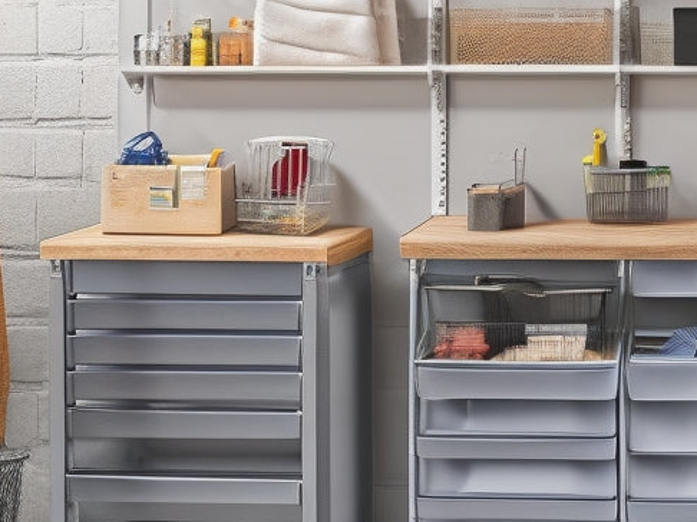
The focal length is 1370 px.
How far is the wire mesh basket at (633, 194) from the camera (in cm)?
388.3
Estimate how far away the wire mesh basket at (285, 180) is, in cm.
391.6
